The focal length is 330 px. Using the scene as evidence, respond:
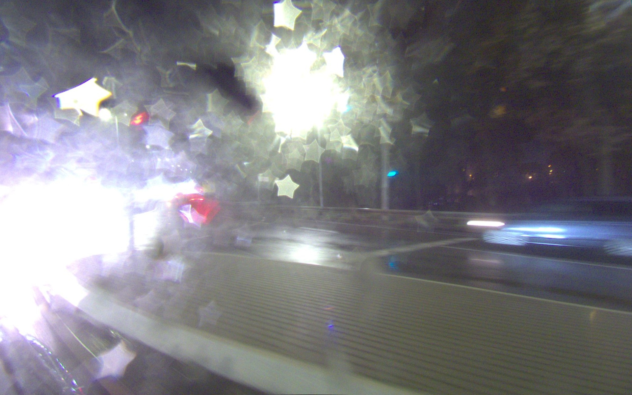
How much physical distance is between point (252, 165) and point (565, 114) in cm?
3228

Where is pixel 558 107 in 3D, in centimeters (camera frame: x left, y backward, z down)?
(-1095, -1457, -385)

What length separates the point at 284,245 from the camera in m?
9.67

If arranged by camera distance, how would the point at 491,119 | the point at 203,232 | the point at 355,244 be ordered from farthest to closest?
the point at 491,119 → the point at 203,232 → the point at 355,244

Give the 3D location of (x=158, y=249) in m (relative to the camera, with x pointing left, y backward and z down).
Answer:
(4.49, -9.68, 1.51)

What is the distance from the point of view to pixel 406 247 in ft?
29.6

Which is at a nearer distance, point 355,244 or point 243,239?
point 355,244

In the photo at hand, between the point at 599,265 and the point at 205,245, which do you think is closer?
the point at 599,265

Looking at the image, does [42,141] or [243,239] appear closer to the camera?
[243,239]

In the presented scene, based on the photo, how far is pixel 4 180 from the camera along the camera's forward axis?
162 ft

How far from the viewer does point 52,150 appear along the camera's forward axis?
23545 mm

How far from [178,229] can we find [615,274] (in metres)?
15.1

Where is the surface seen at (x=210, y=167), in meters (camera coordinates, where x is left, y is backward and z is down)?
(16.15, -52.62, -4.47)

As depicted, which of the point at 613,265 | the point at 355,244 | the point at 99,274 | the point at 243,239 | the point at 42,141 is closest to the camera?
the point at 613,265

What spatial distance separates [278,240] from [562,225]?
25.6 feet

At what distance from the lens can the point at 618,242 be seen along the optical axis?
7249 mm

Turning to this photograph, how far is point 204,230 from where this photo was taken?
14.6m

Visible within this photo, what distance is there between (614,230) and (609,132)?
7100 mm

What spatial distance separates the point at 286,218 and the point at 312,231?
9.42 meters

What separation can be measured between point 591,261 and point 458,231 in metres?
5.29

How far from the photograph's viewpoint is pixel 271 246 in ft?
31.6

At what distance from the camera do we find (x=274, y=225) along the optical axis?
16.3 m

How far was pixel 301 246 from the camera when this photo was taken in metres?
9.60
